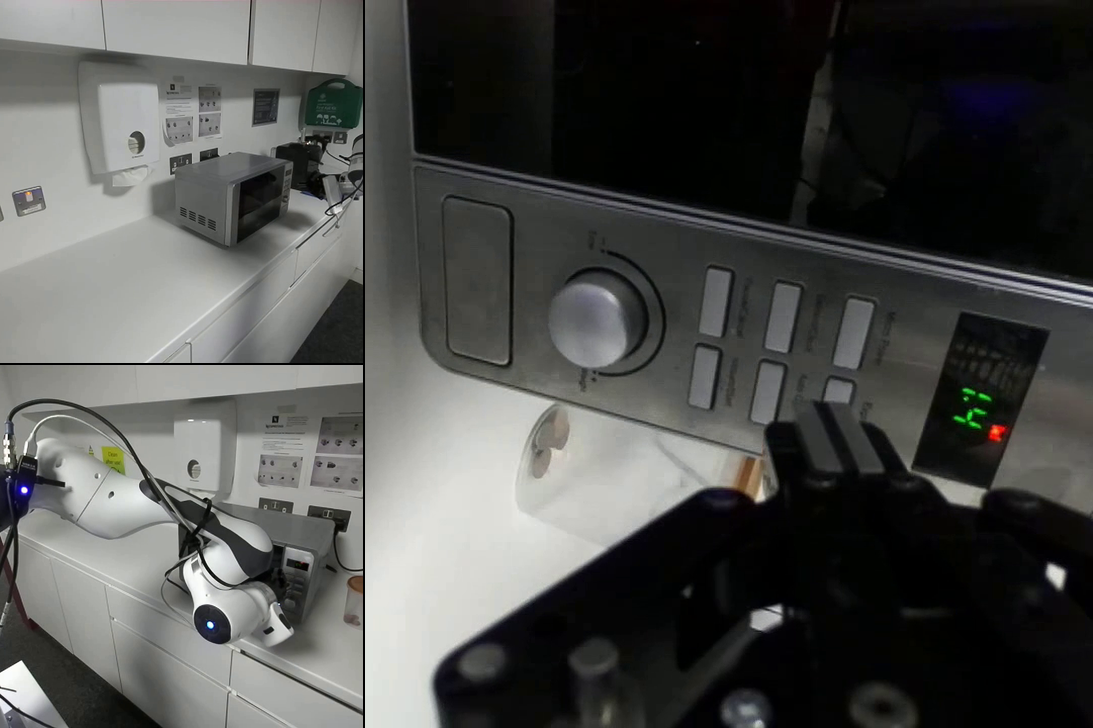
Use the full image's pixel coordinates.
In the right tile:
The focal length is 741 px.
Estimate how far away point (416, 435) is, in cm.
31.6
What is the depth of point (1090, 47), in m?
0.174
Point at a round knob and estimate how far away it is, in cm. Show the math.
Position in the image: (596, 320)
Endpoints: (569, 361), (624, 278)
Size in the image = √((624 − 569)² + (361 − 278)²) = 100 px
Real size ≈ 3.3 cm
Distance from the camera = focal length × real size ÷ size in the image = 741 × 3.3 ÷ 100 = 24.5 cm
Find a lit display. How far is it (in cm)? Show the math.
Position in the image: (964, 404)
Endpoints: (937, 386), (1018, 413)
Size in the image = √((1018 − 937)² + (413 − 386)²) = 85 px
Real size ≈ 2.4 cm
Distance from the camera = focal length × real size ÷ size in the image = 741 × 2.4 ÷ 85 = 20.9 cm
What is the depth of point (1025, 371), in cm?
20.7
